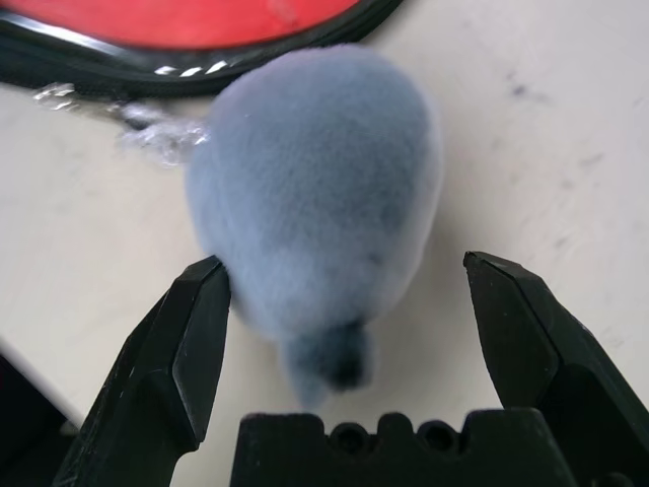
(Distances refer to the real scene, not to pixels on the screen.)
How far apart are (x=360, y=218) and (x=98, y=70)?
101 millimetres

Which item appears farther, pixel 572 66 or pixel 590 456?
pixel 572 66

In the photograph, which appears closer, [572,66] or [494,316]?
[494,316]

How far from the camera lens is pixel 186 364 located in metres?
0.083

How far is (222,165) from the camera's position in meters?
0.123

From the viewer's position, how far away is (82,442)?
6.3 centimetres

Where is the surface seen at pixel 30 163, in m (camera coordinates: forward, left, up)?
(0.144, 0.105, 0.029)

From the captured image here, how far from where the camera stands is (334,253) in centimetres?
11.7

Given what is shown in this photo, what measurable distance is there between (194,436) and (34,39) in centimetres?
13.2

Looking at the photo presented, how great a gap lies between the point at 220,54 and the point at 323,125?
0.051m

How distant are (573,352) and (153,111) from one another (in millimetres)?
146

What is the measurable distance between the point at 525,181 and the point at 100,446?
0.181 metres

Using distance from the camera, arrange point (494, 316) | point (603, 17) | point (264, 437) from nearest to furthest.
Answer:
point (264, 437), point (494, 316), point (603, 17)

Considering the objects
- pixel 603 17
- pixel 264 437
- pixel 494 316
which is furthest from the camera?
pixel 603 17

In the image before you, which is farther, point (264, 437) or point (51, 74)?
point (51, 74)

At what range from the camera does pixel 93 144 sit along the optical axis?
14.6cm

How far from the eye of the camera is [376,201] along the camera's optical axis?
0.118 m

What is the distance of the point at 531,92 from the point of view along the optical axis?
0.553 feet

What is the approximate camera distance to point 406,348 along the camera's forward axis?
18.6 centimetres

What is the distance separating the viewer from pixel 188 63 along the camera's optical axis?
5.36 inches

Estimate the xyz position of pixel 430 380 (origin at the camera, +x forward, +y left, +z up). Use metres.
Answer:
(0.193, -0.054, -0.066)

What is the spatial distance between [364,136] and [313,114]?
0.053 feet

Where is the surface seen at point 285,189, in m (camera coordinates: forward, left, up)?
(0.116, 0.010, 0.016)
